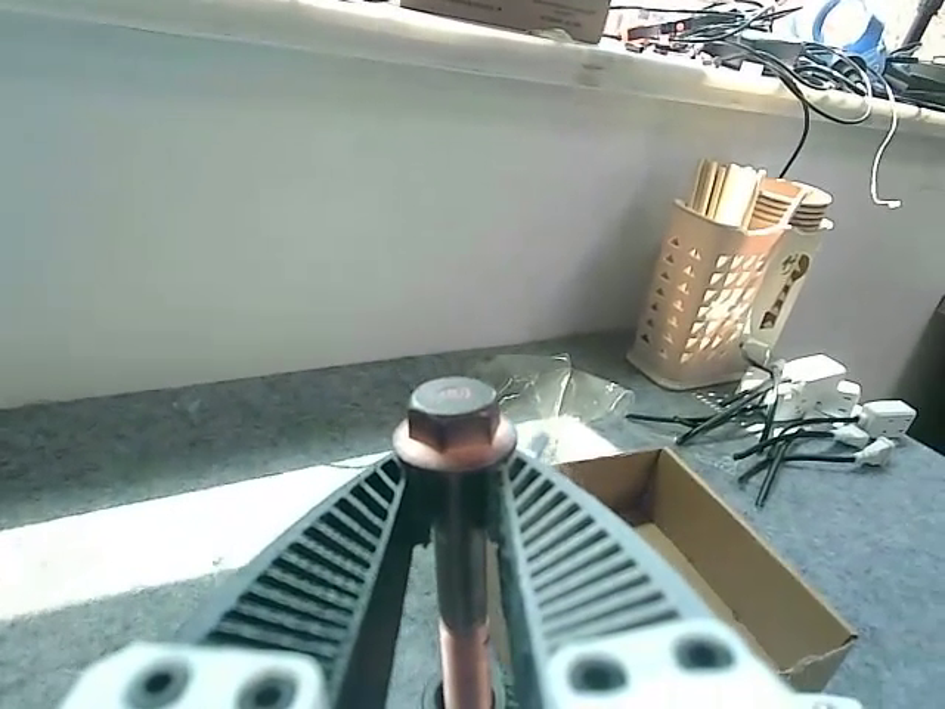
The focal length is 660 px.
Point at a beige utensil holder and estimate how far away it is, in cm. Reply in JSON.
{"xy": [710, 266], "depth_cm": 56.2}
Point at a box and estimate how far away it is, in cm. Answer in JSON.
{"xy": [651, 488], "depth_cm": 44.4}
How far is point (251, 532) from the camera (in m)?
0.379
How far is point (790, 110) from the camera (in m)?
0.634
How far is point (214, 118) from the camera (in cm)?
41.7
